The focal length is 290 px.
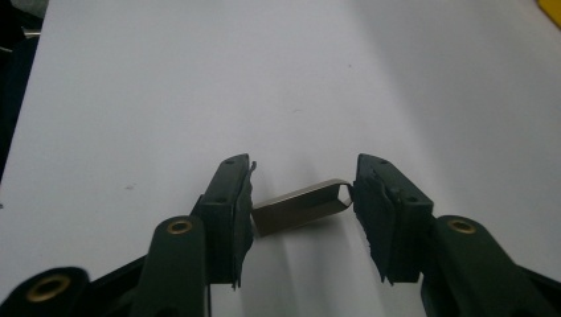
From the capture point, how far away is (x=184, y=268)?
0.172ft

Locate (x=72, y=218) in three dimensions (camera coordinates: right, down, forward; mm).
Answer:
(-80, 23, 110)

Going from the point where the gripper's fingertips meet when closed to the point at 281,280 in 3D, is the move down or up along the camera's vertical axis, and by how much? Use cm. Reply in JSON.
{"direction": "down", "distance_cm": 3.9}

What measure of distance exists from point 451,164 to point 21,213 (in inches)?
7.26

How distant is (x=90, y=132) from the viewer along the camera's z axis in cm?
12.8

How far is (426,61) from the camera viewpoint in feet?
0.555

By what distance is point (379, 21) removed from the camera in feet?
0.600

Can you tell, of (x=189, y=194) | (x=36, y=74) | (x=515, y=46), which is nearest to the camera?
(x=189, y=194)

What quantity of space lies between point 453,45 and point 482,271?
0.566ft

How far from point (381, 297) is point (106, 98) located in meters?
0.149

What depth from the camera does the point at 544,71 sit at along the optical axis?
0.174 metres

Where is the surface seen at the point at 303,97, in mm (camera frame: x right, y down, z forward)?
(12, -32, 149)

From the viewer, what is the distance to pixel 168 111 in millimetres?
137

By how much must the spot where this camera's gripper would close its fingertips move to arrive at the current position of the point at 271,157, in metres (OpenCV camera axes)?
(-0.012, -0.007, 0.018)

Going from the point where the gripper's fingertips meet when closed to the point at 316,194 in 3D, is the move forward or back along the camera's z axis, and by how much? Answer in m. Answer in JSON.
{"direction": "back", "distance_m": 0.022}

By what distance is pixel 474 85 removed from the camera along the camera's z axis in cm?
16.4

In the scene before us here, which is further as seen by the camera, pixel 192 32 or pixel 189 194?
pixel 192 32

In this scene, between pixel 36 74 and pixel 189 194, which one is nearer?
pixel 189 194

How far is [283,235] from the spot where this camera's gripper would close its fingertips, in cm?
2.6

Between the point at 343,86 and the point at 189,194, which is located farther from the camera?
the point at 343,86

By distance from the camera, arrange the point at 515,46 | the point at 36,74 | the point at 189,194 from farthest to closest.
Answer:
the point at 515,46
the point at 36,74
the point at 189,194

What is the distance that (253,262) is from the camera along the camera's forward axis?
109 mm

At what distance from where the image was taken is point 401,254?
7.0 centimetres

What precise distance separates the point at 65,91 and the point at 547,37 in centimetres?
28.9

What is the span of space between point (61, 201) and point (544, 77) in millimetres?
261

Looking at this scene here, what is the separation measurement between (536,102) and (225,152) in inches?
6.89

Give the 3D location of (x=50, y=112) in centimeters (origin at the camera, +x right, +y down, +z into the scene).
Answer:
(-10.5, -2.1, 13.1)
